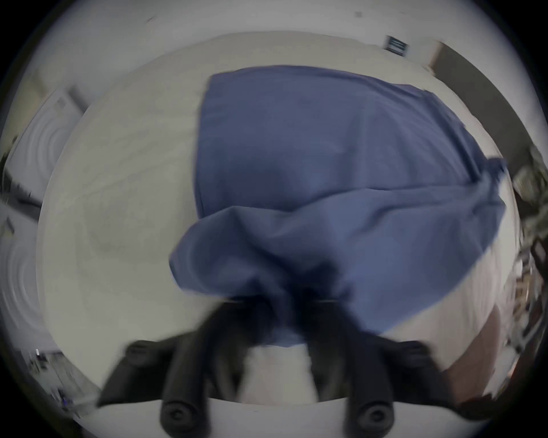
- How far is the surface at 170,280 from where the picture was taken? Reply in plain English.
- Its depth is about 11.5 centimeters.
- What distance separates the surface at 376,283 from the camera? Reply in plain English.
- It's 14.4 centimeters away.
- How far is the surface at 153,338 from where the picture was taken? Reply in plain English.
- It's about 9.8 centimeters away.
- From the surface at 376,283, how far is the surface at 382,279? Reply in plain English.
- approx 0.9 centimeters
